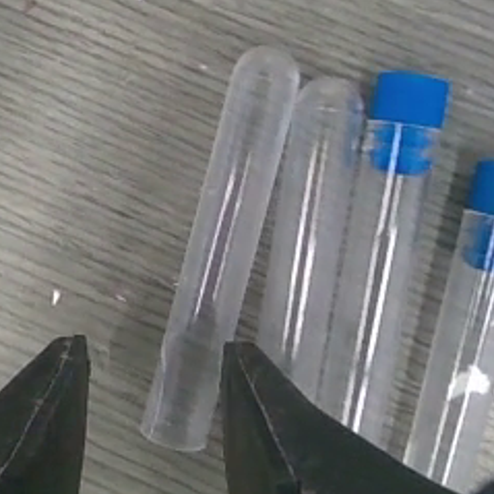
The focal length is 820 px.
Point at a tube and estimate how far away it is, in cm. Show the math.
Pixel: (220, 253)
Opposite edges: (169, 447), (274, 47)
Apparent size = √((274 - 169)² + (447 - 47)²) = 414 px
Physical size ≈ 8.1 cm
Distance from the camera = focal length · physical size / apparent size = 820 · 8.1 / 414 = 16.0 cm
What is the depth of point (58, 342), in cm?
14.1
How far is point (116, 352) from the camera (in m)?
0.164
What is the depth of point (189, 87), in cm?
15.6
